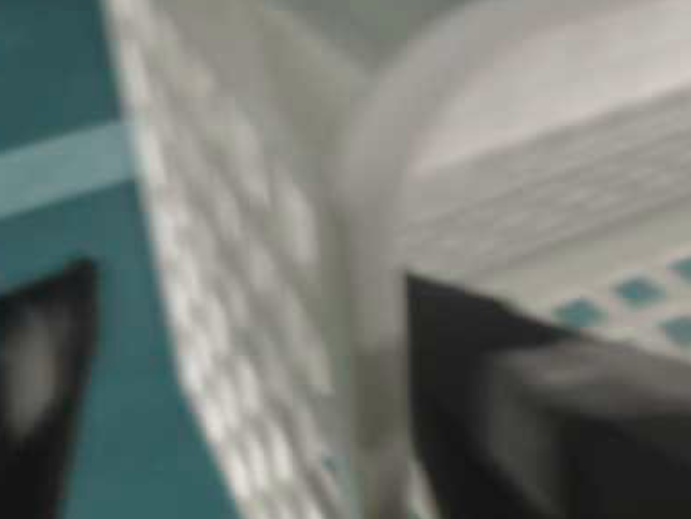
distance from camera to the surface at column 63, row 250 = 234 mm
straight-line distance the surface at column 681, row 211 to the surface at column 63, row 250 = 151 mm
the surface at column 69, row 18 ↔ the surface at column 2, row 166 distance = 32 mm
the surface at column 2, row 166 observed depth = 218 mm
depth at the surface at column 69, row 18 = 209 mm
